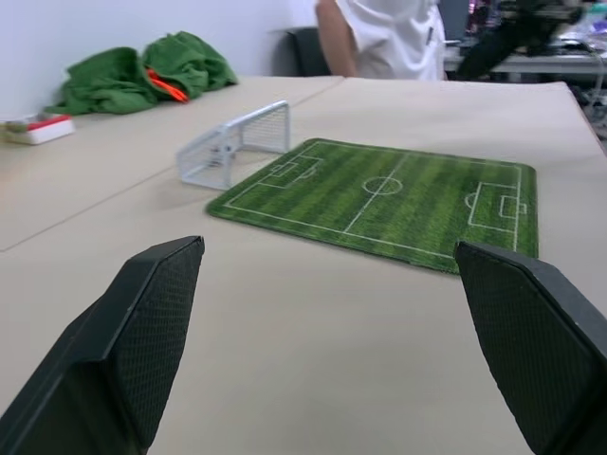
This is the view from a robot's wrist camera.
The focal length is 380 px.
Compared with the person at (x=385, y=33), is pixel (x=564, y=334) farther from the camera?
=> no
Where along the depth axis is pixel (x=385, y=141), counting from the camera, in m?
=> I'd estimate 0.420 meters.
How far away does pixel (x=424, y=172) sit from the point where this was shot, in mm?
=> The depth is 337 millimeters.
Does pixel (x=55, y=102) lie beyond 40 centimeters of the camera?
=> yes
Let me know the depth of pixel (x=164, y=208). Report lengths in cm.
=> Depth: 30.7 centimeters.
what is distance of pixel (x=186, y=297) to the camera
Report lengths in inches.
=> Estimated at 3.5 inches.
